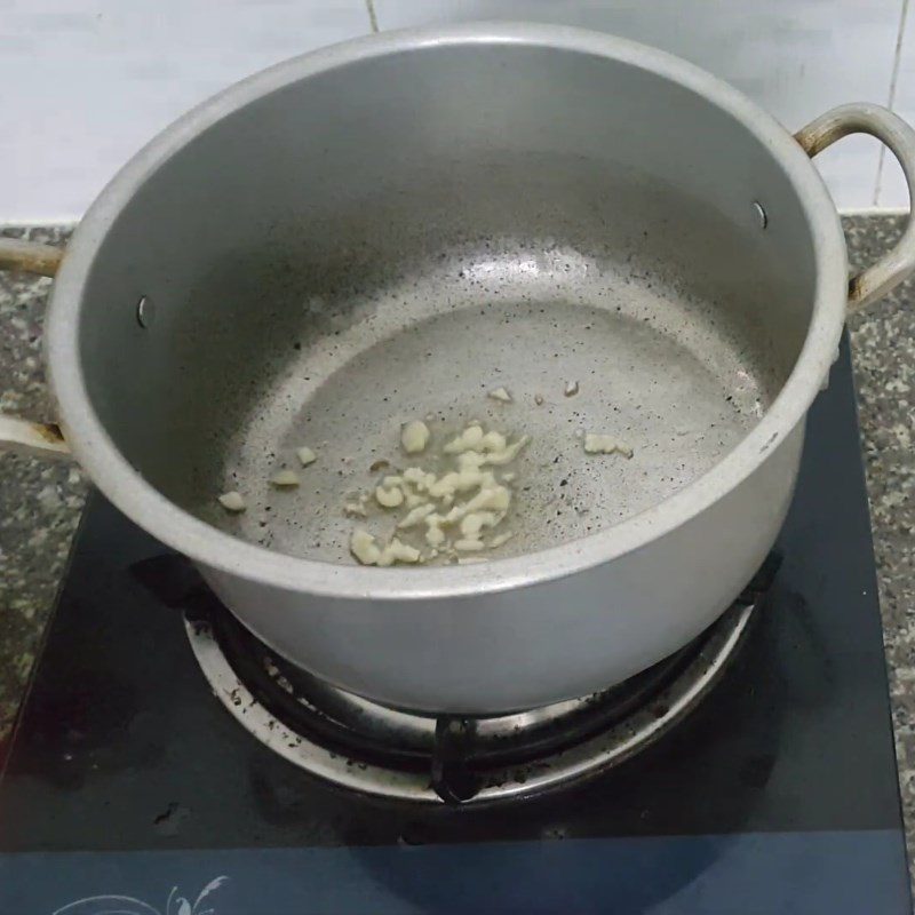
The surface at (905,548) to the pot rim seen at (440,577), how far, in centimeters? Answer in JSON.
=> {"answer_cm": 21.3}
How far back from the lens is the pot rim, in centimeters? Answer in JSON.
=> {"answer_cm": 46.0}
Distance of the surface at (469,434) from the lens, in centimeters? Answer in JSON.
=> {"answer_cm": 65.0}
